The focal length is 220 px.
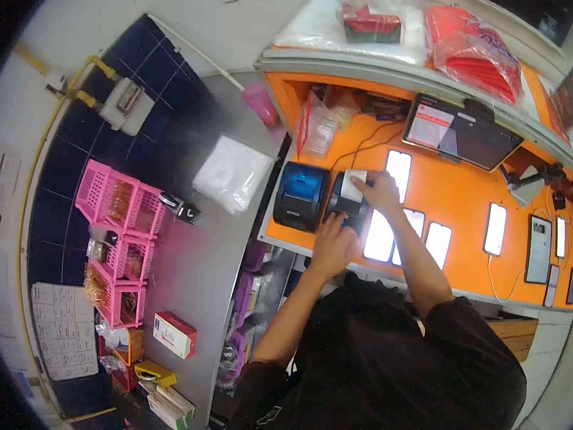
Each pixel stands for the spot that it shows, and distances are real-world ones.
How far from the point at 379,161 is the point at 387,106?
0.679 ft

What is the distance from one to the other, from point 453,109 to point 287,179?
1.451 ft

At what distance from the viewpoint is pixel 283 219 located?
60.9 cm

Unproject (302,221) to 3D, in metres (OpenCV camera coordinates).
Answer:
(0.043, 0.016, 0.595)

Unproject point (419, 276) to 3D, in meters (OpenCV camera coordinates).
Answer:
(0.246, 0.116, 0.347)

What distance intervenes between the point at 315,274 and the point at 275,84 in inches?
16.78

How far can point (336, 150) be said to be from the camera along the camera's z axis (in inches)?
26.13

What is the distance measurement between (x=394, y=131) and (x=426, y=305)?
1.811ft

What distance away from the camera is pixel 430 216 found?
54.3 cm

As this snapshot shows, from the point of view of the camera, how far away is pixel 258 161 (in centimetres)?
69.7

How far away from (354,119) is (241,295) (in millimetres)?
984

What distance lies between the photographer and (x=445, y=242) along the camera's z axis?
1.692 feet

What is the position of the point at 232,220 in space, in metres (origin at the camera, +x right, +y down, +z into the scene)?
(-0.171, 0.019, 0.689)

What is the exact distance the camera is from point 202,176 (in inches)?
29.22

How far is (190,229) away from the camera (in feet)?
2.419

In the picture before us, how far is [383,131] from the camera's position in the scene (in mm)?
638

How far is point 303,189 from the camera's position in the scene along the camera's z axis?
1.886 feet

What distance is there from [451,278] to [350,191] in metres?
0.400
